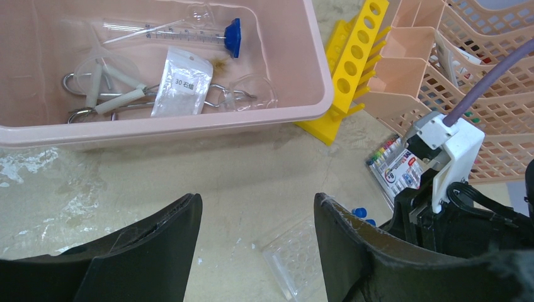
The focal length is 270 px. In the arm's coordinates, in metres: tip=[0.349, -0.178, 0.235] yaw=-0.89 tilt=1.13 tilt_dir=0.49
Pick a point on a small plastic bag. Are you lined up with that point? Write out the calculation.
Small plastic bag: at (182, 82)
Spot straight below the gripper: (197, 214)
Offset right in the picture ≈ -0.036 m
Offset up in the picture ≈ 0.159 m
Picture right, in the arm's axes = (cos(yaw), sin(yaw)) = (cos(-0.89), sin(-0.89)) = (0.629, -0.777)
Picture up, in the arm's axes = (-sin(yaw), cos(yaw)) = (0.777, 0.629)
Move = offset right × picture right + offset up × picture up = -0.036 × (0.629, -0.777) + 0.159 × (0.777, 0.629) = (0.101, 0.128) m
Target = tip + move = (0.349, -0.178) + (0.101, 0.128) = (0.450, -0.050) m
Length of the move = √(0.101² + 0.128²) = 0.163 m
Lined up (within 0.02 m)? 0.163 ≥ 0.02, so no
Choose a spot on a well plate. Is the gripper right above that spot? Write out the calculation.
Well plate: at (301, 255)
Spot straight below the gripper: (197, 214)
Offset right in the picture ≈ 0.149 m
Offset up in the picture ≈ -0.053 m
Picture right, in the arm's axes = (cos(yaw), sin(yaw)) = (cos(-0.89), sin(-0.89)) = (0.629, -0.777)
Picture up, in the arm's axes = (-sin(yaw), cos(yaw)) = (0.777, 0.629)
Move = offset right × picture right + offset up × picture up = 0.149 × (0.629, -0.777) + (-0.053) × (0.777, 0.629) = (0.053, -0.149) m
Target = tip + move = (0.349, -0.178) + (0.053, -0.149) = (0.402, -0.327) m
Length of the move = √(0.053² + (-0.149)²) = 0.158 m
Lined up (within 0.02 m)? 0.158 ≥ 0.02, so no
